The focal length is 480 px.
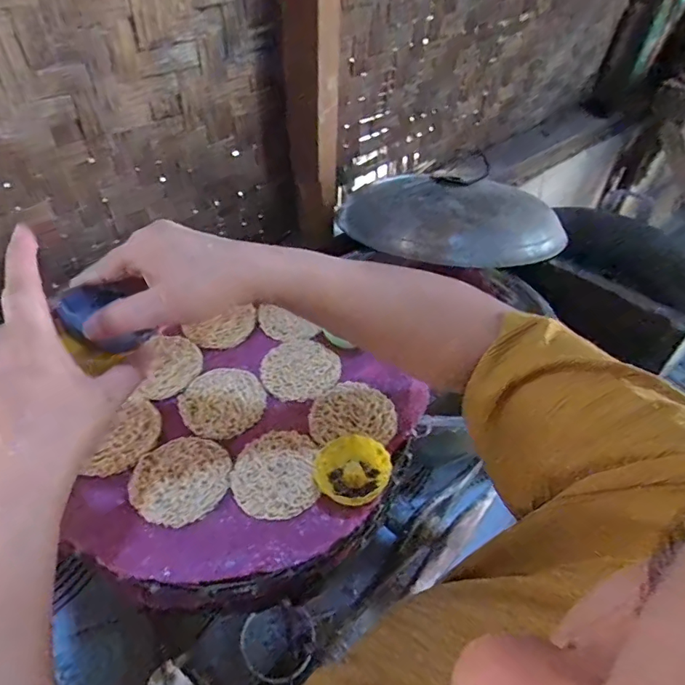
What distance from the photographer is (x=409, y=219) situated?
868mm

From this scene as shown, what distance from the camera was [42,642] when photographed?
226 millimetres

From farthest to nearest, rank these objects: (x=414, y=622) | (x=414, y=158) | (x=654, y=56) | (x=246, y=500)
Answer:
(x=654, y=56) → (x=414, y=158) → (x=246, y=500) → (x=414, y=622)

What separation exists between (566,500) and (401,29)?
3.202ft

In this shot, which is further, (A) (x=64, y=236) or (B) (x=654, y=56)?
(B) (x=654, y=56)

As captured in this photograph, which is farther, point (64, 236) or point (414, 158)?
point (414, 158)

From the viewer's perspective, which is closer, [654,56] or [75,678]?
[75,678]

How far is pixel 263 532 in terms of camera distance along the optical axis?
372mm

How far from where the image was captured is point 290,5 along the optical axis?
2.212ft

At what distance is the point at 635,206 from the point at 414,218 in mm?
820

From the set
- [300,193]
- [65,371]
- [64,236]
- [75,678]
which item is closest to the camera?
[65,371]

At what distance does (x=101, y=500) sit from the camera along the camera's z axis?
0.390m

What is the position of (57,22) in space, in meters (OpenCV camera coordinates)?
(-0.324, -0.363, 0.540)

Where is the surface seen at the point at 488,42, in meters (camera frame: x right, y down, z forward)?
(0.344, -0.707, 1.121)

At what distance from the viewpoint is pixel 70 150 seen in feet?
2.070

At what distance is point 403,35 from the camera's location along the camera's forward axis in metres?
0.949

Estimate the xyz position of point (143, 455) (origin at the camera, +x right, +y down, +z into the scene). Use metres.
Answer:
(-0.174, 0.099, 0.416)

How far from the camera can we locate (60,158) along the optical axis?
630 millimetres

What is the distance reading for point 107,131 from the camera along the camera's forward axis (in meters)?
0.648

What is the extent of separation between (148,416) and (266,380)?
11.5cm

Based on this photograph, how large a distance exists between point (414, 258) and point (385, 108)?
16.52 inches

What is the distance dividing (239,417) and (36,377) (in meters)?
0.212

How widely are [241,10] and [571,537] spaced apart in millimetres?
758
